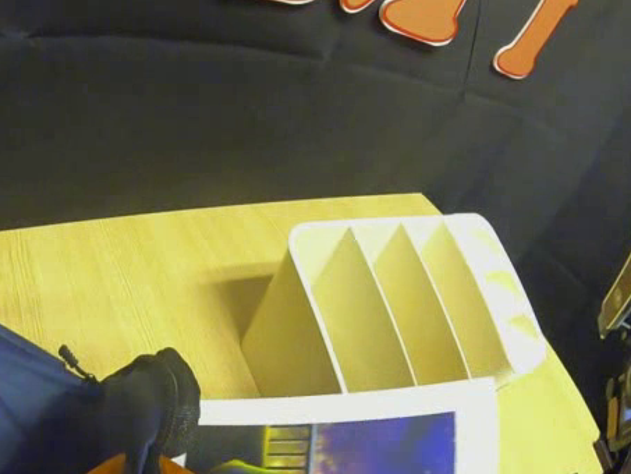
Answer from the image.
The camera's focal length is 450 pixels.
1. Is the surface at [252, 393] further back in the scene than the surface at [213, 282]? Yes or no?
No
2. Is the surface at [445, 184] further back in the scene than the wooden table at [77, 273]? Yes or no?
Yes
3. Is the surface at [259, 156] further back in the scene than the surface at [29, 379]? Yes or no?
Yes
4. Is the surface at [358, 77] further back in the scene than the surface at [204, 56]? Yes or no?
Yes
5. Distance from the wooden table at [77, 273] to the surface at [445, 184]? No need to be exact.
82 cm
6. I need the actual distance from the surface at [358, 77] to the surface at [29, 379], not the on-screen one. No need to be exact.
56 cm
